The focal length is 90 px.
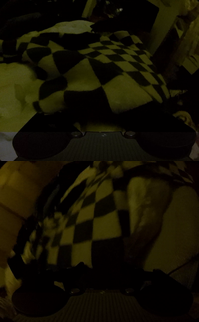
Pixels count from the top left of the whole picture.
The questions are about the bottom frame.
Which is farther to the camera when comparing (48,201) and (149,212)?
(48,201)

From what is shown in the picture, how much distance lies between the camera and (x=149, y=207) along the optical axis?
5.56 inches

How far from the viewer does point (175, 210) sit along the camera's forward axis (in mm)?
140

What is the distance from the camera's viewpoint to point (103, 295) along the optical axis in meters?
0.056

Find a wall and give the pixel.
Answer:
[16, 192]

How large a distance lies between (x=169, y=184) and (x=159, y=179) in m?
0.030

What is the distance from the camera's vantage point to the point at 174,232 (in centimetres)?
13.4

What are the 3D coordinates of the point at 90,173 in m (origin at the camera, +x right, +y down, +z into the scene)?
(-0.049, -0.324, 0.349)

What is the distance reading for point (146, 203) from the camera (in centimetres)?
14.1

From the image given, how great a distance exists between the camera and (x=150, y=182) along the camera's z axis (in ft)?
0.436

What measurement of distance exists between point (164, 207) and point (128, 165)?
0.429 ft

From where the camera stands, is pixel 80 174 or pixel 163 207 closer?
pixel 163 207

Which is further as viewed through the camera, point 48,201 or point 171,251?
point 48,201

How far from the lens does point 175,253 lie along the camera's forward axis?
0.124 metres

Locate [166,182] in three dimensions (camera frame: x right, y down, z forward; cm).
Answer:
(14.5, -13.2, 13.1)

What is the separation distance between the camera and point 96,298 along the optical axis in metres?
0.053

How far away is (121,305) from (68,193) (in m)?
0.486

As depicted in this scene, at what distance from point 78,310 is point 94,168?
0.500m
